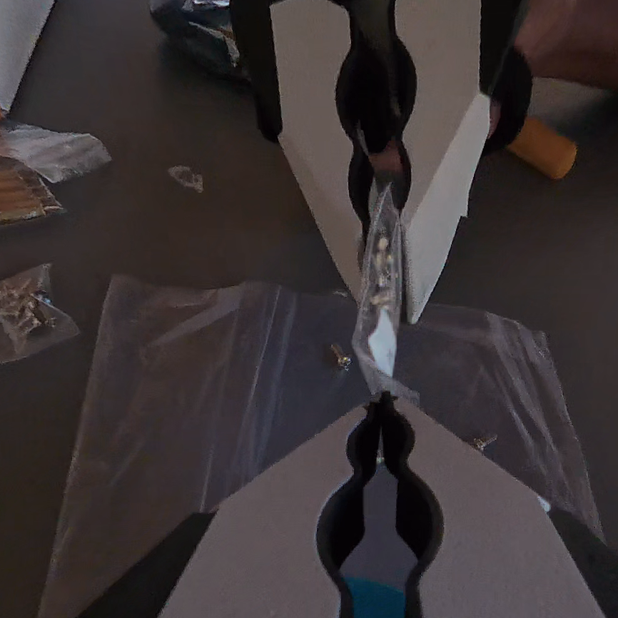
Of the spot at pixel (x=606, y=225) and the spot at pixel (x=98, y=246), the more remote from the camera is the spot at pixel (x=606, y=225).
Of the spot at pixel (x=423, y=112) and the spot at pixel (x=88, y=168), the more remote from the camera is the spot at pixel (x=88, y=168).
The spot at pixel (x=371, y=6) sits 22 cm from the camera.
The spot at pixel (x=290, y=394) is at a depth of 21 cm.
